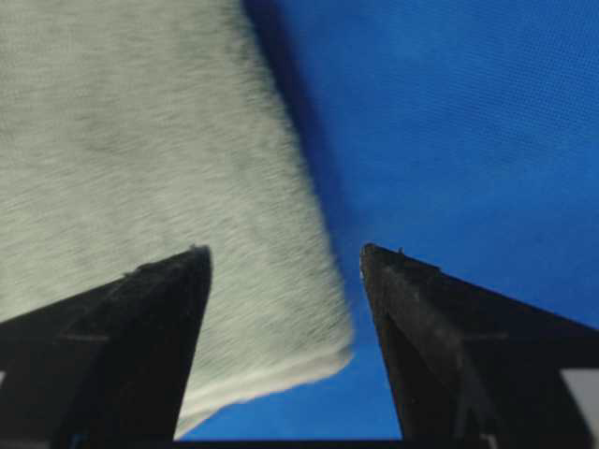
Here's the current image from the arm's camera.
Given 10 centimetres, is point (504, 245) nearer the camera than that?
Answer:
No
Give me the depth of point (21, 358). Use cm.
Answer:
About 8.0 centimetres
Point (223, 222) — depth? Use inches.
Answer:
About 9.3 inches
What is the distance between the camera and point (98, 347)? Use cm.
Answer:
About 8.4 centimetres
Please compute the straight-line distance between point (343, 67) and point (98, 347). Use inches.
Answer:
About 7.2 inches
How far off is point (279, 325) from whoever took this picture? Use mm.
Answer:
About 247 millimetres
